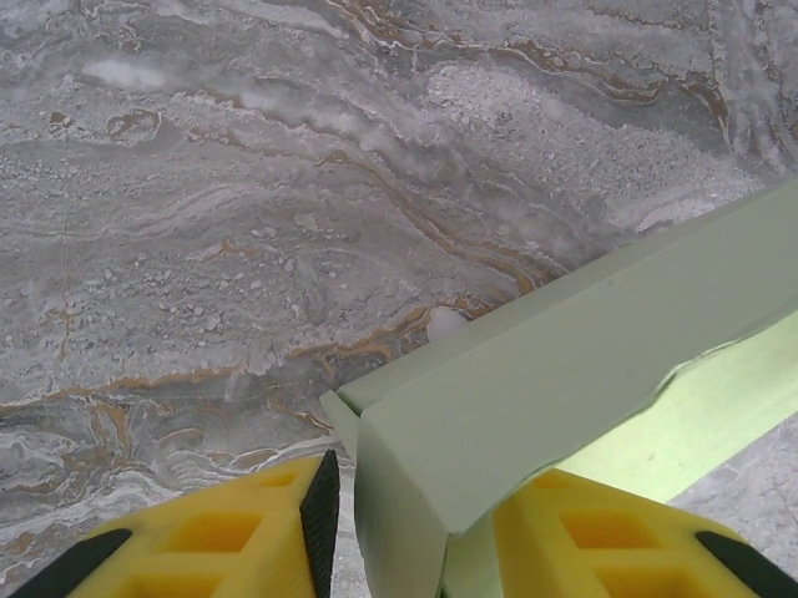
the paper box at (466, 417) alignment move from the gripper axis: Right 9 millimeters and up 20 millimeters.
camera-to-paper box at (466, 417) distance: 79 millimeters.
